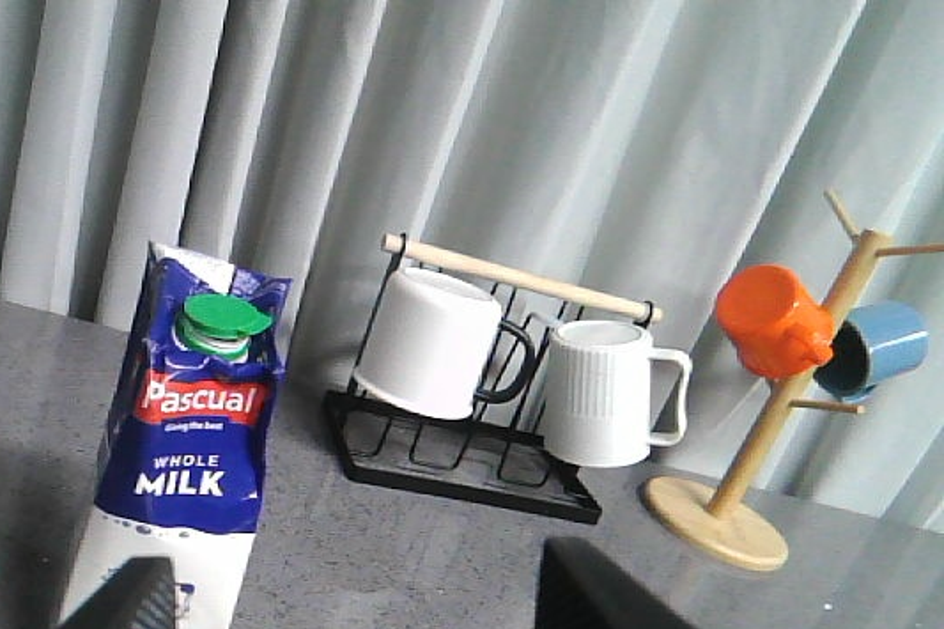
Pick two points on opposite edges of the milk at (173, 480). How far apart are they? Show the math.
Real size ≈ 6.8 cm
Edge pixels: (100, 461), (262, 504)
Size in the image = √((262 - 100)² + (504 - 461)²) = 168 px
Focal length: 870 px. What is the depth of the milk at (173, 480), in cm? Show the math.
Depth = focal length · real size / size in the image = 870 · 6.8 / 168 = 35.2 cm
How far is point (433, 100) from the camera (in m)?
0.748
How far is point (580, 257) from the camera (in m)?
0.857
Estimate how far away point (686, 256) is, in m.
0.831
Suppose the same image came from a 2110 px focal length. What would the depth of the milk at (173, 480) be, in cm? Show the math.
Depth = focal length · real size / size in the image = 2110 · 6.8 / 168 = 85.4 cm
